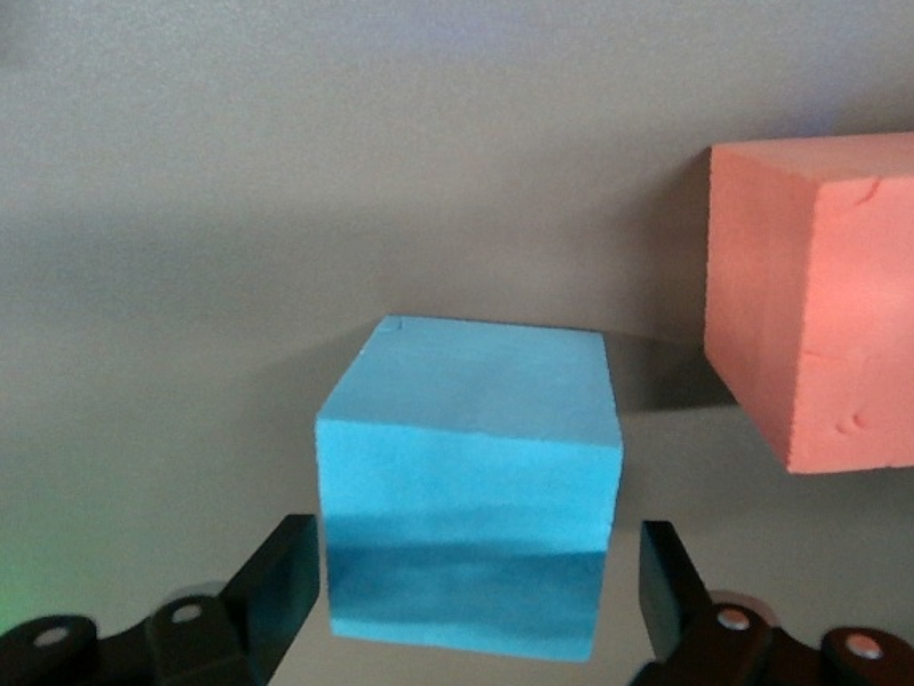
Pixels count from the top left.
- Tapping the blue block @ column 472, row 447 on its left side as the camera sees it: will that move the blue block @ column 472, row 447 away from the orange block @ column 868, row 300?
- No
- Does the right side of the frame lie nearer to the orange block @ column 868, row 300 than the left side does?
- Yes
